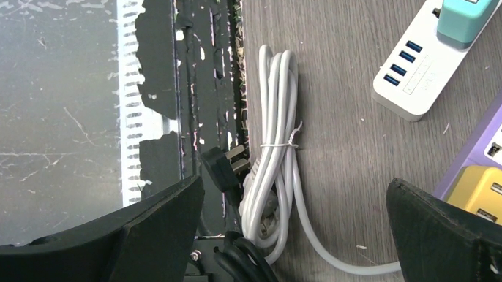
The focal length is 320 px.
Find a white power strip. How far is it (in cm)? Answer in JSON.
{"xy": [408, 98], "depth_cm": 24.4}
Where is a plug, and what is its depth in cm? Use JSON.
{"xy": [488, 191], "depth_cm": 18.7}
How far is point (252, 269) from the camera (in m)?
0.23
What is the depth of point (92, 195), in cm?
32.3
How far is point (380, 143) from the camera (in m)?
0.28
